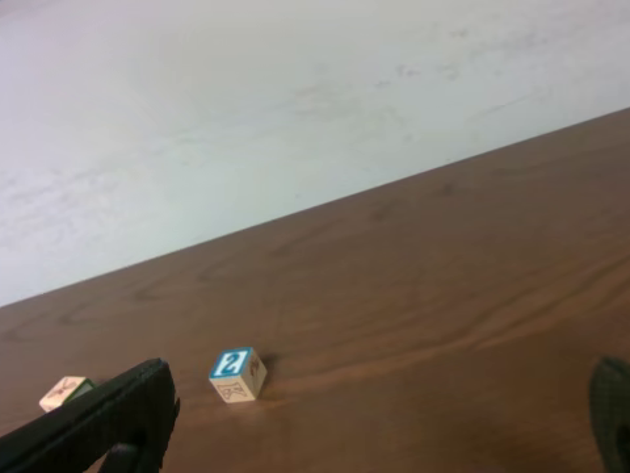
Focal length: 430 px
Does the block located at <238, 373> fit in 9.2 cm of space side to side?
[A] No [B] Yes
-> B
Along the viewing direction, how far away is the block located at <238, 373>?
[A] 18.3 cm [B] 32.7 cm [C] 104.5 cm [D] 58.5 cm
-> B
